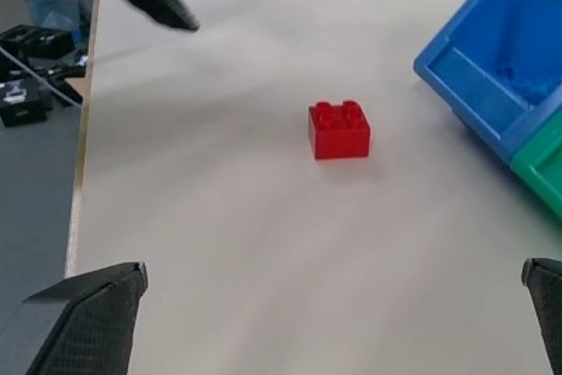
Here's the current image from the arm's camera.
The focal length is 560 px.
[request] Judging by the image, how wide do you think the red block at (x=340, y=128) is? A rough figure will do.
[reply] approximately 0.03 m
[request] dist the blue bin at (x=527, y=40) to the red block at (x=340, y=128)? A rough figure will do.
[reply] approximately 0.15 m
